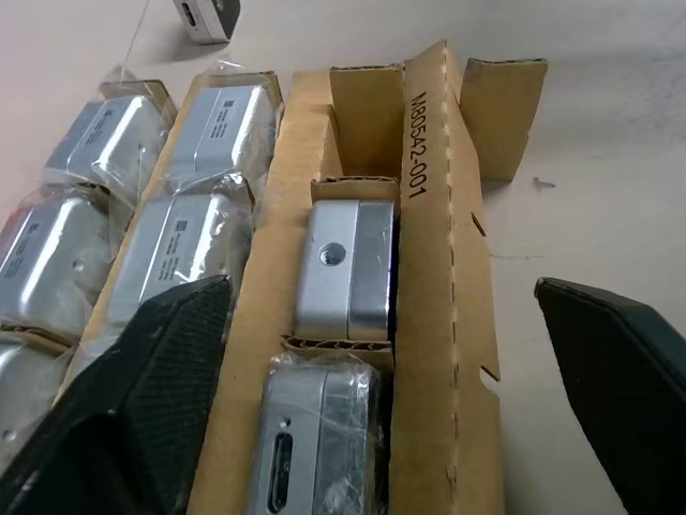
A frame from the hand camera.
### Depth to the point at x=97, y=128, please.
Approximately 6 inches.

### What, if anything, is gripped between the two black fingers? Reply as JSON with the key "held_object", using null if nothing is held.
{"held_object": null}

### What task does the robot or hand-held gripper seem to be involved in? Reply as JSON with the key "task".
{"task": "packing or unpacking silver devices in compartmented cardboard packaging"}

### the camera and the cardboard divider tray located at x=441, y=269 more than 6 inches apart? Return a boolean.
False

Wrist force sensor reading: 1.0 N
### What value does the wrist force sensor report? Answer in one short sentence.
The wrist force sensor reports 1.0 N.

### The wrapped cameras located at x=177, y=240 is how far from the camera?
Depth: 4 inches.

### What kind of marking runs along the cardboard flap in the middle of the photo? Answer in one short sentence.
The code "M80542-001" is printed on it in black.

